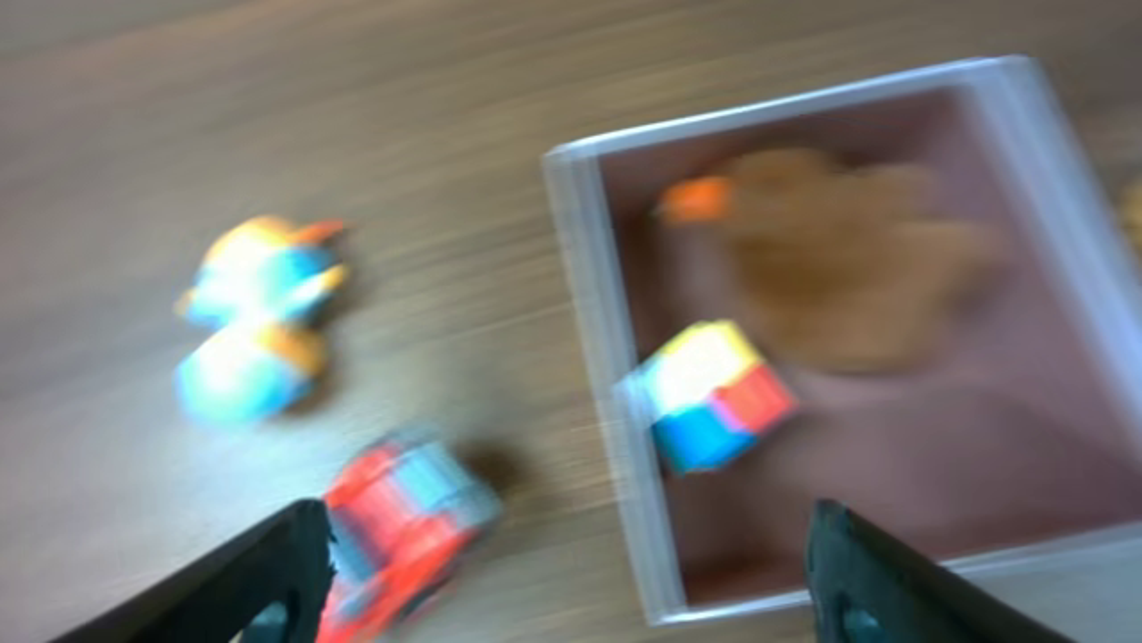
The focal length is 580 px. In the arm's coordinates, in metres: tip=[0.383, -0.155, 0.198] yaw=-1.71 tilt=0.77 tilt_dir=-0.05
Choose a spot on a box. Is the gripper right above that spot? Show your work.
Box: at (976, 452)
Going straight down, the gripper lands at: (605, 515)
Error right in the picture ≈ 0.181 m
Error up in the picture ≈ 0.030 m
Picture right, in the arm's axes = (cos(yaw), sin(yaw)) = (cos(-1.71), sin(-1.71)) = (-0.139, -0.990)
Picture up, in the arm's axes = (-sin(yaw), cos(yaw)) = (0.990, -0.139)
Move = error right × picture right + error up × picture up = 0.181 × (-0.139, -0.990) + 0.030 × (0.990, -0.139) = (0.005, -0.183) m
Goal = tip + move = (0.383, -0.155) + (0.005, -0.183) = (0.388, -0.338) m
Distance to move = √(0.005² + (-0.183)²) = 0.183 m
Lined up (within 0.02 m)? 0.183 ≥ 0.02, so no
